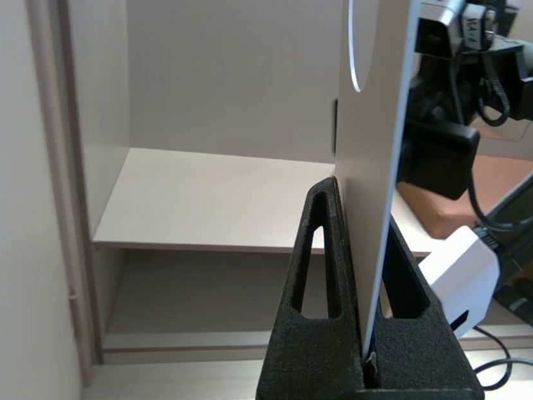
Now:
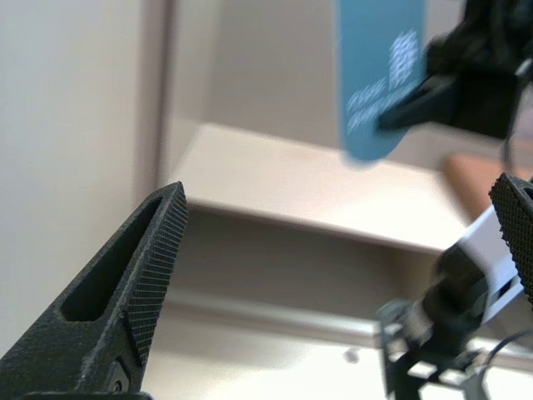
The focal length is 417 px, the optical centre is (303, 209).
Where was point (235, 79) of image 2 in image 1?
[159, 96]
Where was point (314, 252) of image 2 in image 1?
[268, 264]
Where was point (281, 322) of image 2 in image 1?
[242, 346]
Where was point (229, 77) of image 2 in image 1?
[152, 96]
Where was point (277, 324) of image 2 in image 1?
[239, 348]
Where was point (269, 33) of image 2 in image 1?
[188, 45]
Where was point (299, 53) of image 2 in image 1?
[223, 63]
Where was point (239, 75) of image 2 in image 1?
[163, 92]
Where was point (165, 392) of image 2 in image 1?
out of view
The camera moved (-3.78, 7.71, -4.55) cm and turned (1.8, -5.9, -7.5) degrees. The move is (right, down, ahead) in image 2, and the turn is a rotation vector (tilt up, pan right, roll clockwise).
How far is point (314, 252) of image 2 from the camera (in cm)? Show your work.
Same point in image 1: (268, 264)
Lens distortion: small
Corrected for the turn = (268, 264) rotated by (-1.8, 5.9, 7.5) degrees = (303, 275)
Shift in y = 275 - 252 = 23 px
Pixels from centre = 275 - 209 = 66 px
Depth = (focal length * move down - pixels from centre * move ahead) / shift = (417 * 7.71 - 66 * (-4.55)) / 23 = (3215.07 - (-300.3)) / 23 = 3515.37 / 23 = 152.8 cm
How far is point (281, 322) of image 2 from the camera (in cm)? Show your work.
Same point in image 1: (242, 346)
Lens distortion: small
Corrected for the turn = (242, 346) rotated by (-1.8, 5.9, 7.5) degrees = (267, 353)
Shift in y = 353 - 322 = 31 px
Pixels from centre = 353 - 209 = 144 px
Depth = (focal length * move down - pixels from centre * move ahead) / shift = (417 * 7.71 - 144 * (-4.55)) / 31 = (3215.07 - (-655.2)) / 31 = 3870.27 / 31 = 124.8 cm
